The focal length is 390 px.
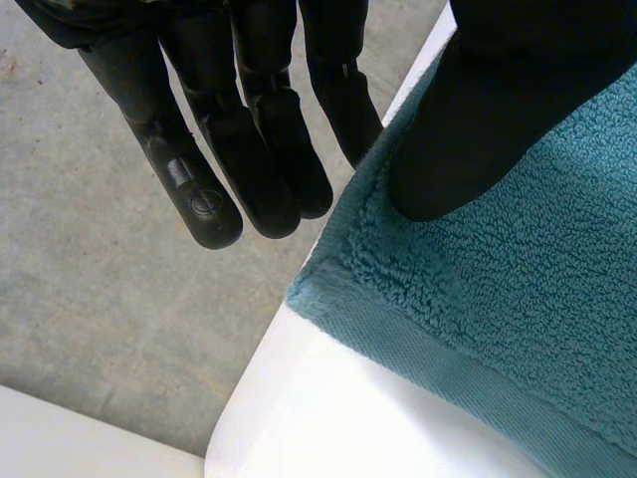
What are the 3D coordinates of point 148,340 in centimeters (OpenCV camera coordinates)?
(-21.6, 12.4, 49.2)

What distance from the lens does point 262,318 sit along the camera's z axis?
53.0 cm

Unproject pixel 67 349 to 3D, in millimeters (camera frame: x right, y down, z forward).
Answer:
(-304, 129, 467)

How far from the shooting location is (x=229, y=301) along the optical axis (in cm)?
51.7

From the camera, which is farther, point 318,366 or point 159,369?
point 159,369

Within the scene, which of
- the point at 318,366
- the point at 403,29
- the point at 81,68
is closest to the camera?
the point at 318,366

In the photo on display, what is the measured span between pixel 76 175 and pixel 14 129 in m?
0.078

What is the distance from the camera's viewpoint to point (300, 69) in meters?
0.524

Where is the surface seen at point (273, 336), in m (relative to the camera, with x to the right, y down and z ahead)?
(-0.059, 0.120, 0.500)

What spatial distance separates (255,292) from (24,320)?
270 millimetres

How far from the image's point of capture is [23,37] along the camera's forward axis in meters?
0.434

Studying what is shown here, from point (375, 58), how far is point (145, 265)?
1.381 feet

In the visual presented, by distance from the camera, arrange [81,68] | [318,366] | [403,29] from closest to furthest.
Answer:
[318,366], [81,68], [403,29]

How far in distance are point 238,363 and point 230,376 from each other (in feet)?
0.065

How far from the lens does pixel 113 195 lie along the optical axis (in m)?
0.470

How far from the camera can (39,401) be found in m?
0.441

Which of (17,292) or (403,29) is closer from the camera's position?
(17,292)

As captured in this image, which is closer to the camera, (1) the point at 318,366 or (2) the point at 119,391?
(1) the point at 318,366

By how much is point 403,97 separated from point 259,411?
1.433ft

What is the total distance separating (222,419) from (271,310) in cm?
15.2

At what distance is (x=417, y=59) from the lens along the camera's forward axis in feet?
1.846

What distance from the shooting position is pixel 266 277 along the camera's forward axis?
1.734 ft

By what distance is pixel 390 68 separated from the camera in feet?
1.839
